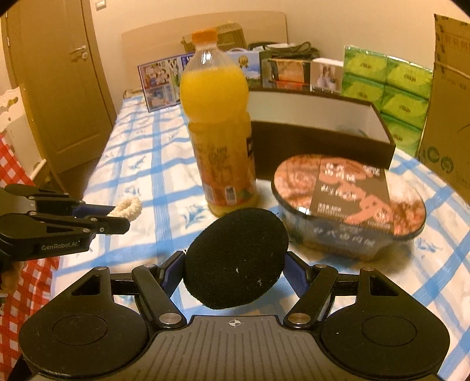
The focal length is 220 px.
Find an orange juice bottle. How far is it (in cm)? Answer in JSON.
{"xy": [214, 88], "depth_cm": 22.7}
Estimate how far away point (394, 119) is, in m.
0.437
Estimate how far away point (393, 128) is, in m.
0.451
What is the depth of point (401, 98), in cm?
39.3
